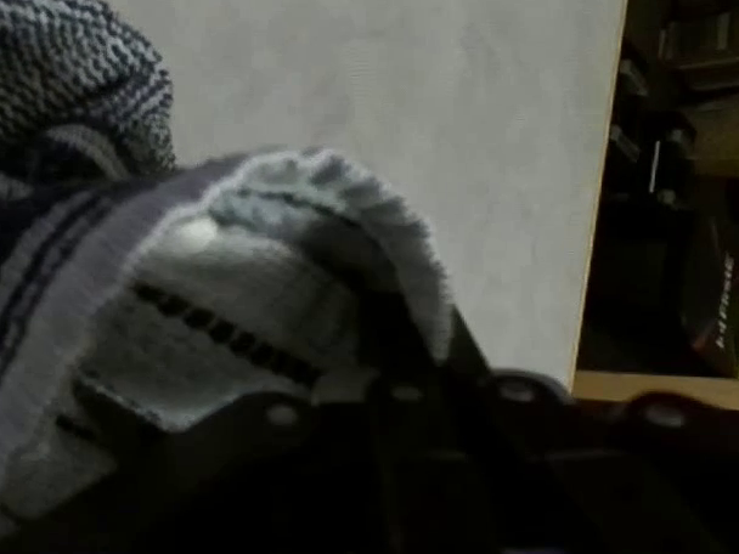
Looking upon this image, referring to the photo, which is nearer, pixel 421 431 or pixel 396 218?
pixel 421 431

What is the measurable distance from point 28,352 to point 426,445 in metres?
0.061

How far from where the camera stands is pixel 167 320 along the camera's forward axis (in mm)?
152

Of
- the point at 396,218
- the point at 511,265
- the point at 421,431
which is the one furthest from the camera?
the point at 511,265

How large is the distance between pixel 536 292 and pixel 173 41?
0.869ft

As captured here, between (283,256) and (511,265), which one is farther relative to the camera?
(511,265)

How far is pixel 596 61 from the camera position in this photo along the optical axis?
0.530 meters

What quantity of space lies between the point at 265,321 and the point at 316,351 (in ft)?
0.036

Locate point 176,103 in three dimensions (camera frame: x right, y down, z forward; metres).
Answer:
(-0.061, -0.055, 0.275)

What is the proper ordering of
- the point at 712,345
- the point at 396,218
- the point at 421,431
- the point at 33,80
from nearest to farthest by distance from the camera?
the point at 421,431
the point at 396,218
the point at 33,80
the point at 712,345

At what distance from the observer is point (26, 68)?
0.191 metres

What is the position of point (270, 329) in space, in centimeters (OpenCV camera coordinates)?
(-1.8, 0.9, 15.8)

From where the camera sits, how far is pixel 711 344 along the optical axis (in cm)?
198.9

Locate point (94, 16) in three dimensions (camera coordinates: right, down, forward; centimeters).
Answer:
(-6.5, -6.2, 20.2)

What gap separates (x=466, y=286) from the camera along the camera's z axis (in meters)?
0.422

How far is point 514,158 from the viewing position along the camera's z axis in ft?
1.492

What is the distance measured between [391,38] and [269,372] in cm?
24.0

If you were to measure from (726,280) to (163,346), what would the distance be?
203.3cm

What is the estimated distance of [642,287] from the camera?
7.312 feet

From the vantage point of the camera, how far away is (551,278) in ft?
1.611

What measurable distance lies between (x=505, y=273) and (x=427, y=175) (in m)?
0.083

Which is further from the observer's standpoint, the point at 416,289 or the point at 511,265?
the point at 511,265

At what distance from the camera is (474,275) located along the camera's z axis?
42.7 centimetres
